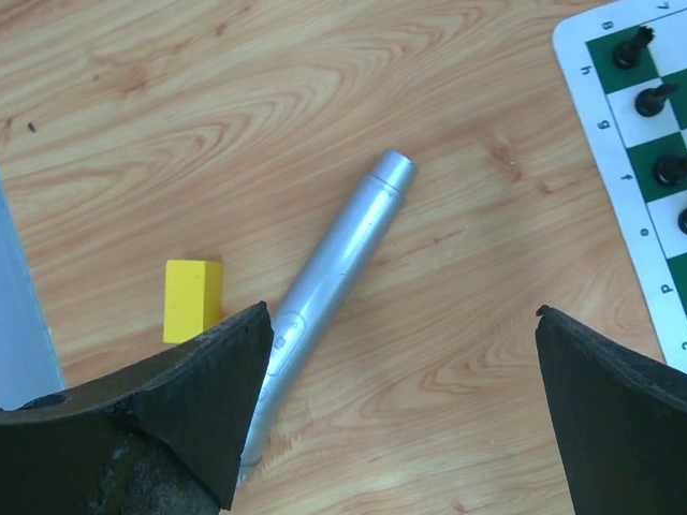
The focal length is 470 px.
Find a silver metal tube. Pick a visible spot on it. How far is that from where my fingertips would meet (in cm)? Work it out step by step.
Where the fingertips would meet: pixel (403, 316), depth ≈ 14.9 cm
Silver metal tube: pixel (327, 278), depth ≈ 26.8 cm
Forward = object depth - fingertip depth = 26.8 - 14.9 = 11.9 cm
Right of the fingertips ≈ -4.4 cm
Down from the fingertips ≈ -0.8 cm
Straight-line distance = sqrt(forward^2 + right^2 + down^2) = sqrt(11.9^2 + (-4.4)^2 + (-0.8)^2) = 12.7 cm
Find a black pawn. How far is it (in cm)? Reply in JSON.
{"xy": [651, 99], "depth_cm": 27.6}
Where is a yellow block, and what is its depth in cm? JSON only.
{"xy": [192, 276], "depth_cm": 27.7}
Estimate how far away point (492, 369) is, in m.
0.291
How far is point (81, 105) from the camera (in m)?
0.312
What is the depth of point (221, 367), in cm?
10.8
